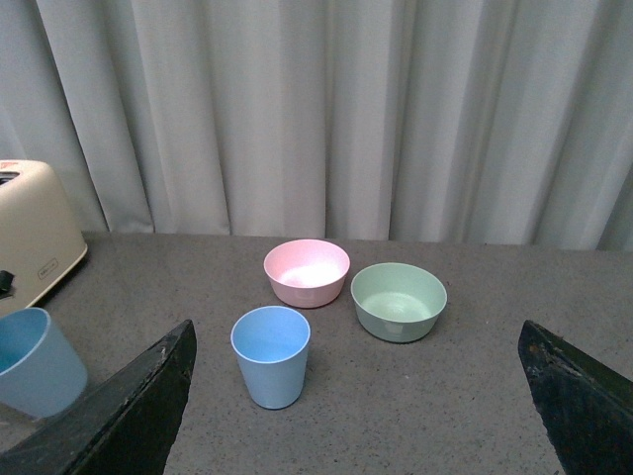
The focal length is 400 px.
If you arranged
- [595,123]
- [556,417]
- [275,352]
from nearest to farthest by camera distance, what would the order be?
[556,417] → [275,352] → [595,123]

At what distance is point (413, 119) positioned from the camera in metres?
0.623

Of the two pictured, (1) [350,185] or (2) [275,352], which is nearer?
(2) [275,352]

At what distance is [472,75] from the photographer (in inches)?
21.73

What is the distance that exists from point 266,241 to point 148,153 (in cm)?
24.0

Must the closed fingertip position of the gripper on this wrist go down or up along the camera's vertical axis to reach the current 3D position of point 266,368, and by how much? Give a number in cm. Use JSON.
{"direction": "down", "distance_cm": 9.0}

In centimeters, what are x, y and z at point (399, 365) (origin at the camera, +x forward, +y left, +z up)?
(44.7, -9.3, -14.0)

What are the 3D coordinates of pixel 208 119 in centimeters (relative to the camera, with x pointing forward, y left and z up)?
(59.1, 16.4, 18.5)

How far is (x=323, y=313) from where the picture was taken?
1.720 feet

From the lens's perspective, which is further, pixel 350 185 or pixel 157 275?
pixel 350 185

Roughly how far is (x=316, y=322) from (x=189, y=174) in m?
0.318

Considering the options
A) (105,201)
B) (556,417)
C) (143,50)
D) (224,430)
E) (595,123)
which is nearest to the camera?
(556,417)

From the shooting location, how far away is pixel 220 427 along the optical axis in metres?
0.381

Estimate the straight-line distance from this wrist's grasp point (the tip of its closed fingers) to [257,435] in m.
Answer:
0.325

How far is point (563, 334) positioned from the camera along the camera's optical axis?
488 millimetres

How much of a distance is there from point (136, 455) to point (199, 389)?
378 millimetres

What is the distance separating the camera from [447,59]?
1.830 feet

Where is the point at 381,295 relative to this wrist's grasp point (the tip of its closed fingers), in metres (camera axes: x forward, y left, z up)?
(0.443, -0.080, -0.051)

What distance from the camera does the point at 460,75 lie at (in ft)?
1.822

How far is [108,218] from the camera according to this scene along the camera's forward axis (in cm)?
69.9

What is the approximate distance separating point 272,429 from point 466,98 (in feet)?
1.658

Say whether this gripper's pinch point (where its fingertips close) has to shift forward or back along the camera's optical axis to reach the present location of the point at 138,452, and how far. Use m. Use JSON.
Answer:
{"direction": "back", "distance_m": 0.026}

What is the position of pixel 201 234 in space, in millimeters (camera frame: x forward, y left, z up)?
(707, 208, 15)

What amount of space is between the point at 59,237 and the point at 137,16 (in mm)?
323

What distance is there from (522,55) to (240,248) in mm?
520

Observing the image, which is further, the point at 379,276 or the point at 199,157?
the point at 199,157

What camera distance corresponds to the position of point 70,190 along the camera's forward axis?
66.6 cm
